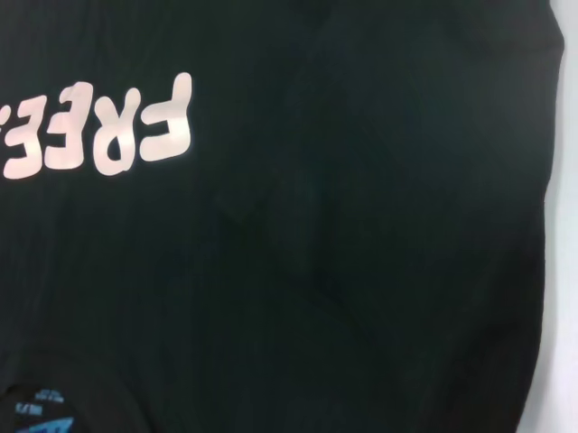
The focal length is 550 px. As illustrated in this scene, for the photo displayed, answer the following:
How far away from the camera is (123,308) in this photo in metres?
0.284

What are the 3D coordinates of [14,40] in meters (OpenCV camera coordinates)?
(-0.194, -0.124, 0.384)

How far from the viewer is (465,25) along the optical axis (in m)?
0.224

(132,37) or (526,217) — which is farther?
(132,37)

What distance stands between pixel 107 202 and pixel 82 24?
0.125 m

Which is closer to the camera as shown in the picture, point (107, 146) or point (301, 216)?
point (301, 216)

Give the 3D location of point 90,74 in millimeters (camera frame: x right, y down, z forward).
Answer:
(-124, -87, 336)

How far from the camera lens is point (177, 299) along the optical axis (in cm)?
26.8

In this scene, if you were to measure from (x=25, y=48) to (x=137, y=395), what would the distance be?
253mm

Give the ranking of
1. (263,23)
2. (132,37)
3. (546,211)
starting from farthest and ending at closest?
(132,37)
(263,23)
(546,211)

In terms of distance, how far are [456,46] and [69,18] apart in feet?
0.843

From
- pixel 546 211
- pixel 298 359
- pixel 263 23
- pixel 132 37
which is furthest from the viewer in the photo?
pixel 132 37

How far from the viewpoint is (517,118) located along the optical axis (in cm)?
20.7

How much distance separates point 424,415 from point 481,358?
0.098 ft

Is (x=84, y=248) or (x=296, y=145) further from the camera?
(x=84, y=248)

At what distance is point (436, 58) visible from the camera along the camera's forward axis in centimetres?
22.7

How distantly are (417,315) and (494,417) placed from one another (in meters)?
0.043

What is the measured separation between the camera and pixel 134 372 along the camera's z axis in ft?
0.892

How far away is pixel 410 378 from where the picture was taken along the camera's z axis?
207 mm

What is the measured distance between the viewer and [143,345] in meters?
0.273

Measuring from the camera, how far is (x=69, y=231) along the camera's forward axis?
0.316 meters

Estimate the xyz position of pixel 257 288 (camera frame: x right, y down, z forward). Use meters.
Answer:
(-0.016, 0.032, 0.247)

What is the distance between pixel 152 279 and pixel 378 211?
124 mm
